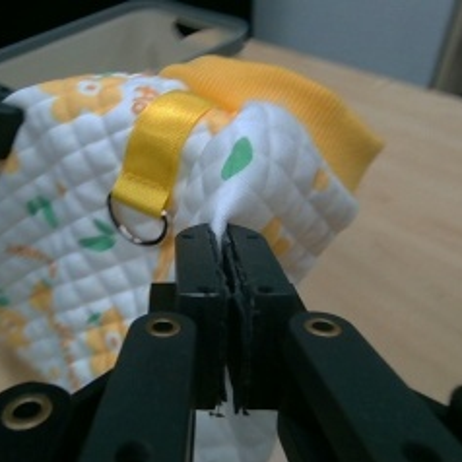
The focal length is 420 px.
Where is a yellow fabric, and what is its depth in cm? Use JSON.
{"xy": [167, 119], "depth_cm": 13.4}
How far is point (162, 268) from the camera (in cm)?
15.3
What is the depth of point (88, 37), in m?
0.488
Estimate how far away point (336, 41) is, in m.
1.389
